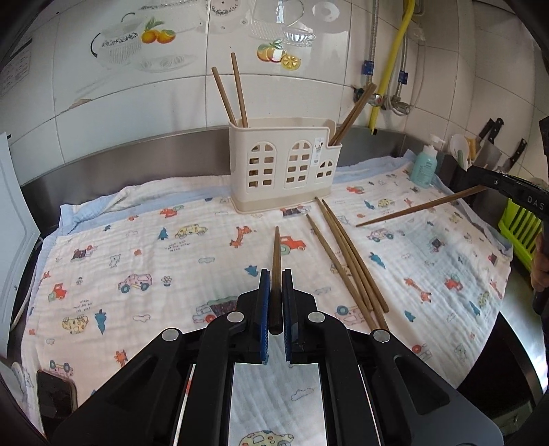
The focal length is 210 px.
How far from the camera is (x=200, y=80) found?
31.1 centimetres

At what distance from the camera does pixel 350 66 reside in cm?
40.1

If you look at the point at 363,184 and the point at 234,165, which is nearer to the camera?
the point at 234,165

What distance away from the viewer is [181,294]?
0.216 m

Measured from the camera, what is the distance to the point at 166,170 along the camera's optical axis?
365 millimetres

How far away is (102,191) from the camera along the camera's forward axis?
0.316m

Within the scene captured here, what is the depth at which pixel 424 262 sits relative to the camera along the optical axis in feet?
0.913

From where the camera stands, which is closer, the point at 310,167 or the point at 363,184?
the point at 310,167

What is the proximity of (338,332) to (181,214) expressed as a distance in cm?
32.5

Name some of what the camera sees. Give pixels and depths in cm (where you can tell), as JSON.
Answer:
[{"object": "cream utensil holder", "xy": [285, 165], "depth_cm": 31.8}, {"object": "single brown chopstick", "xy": [276, 254]}, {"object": "cartoon-printed cloth", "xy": [154, 274], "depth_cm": 23.0}]

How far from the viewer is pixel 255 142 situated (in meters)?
0.275

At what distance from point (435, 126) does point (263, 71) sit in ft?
1.844

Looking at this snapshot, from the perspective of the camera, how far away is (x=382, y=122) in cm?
55.2

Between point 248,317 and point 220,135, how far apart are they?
0.373m

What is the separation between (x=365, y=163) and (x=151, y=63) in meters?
0.591

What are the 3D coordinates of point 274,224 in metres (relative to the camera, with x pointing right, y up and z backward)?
(-0.004, -0.005, -0.328)

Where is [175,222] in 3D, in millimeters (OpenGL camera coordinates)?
(-163, -1, -312)
